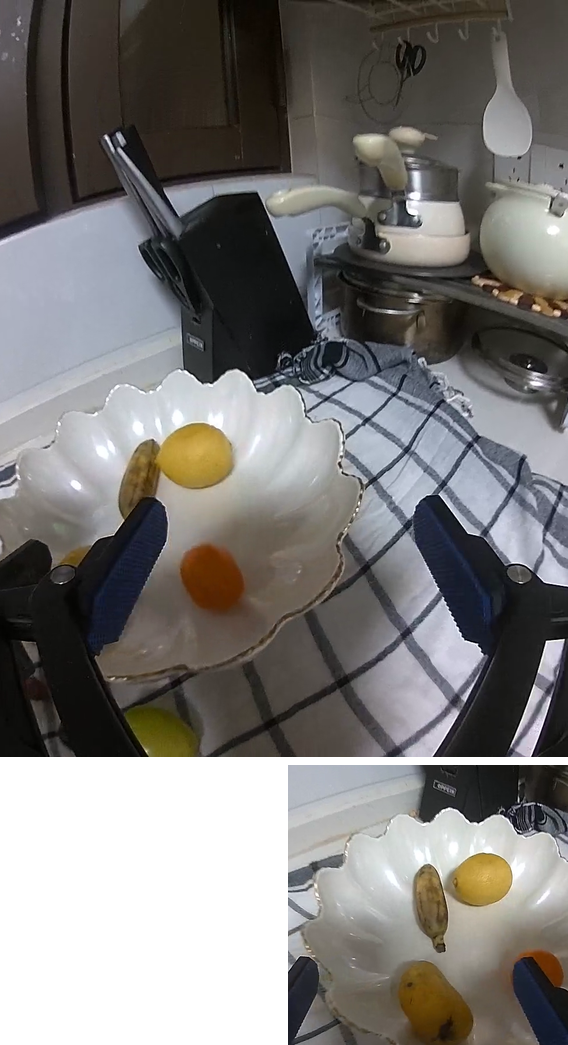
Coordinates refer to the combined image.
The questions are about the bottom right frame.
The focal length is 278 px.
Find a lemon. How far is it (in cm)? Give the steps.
Pixel: (483, 879)
Edge pixels: (451, 879), (512, 879)
Size in pixels = 512 - 451 = 61 px
Real size ≈ 6.4 cm
Depth = focal length · real size / size in pixels = 278 · 6.4 / 61 = 29.2 cm
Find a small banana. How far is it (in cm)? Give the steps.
Pixel: (431, 907)
Edge pixels: (415, 912), (446, 905)
Size in pixels = √((446 - 415)² + (912 - 905)²) = 32 px
Real size ≈ 3.1 cm
Depth = focal length · real size / size in pixels = 278 · 3.1 / 32 = 26.9 cm
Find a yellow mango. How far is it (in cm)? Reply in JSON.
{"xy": [435, 1005], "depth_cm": 17.0}
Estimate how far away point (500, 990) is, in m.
0.225
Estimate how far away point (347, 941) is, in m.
0.226
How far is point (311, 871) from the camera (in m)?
0.321
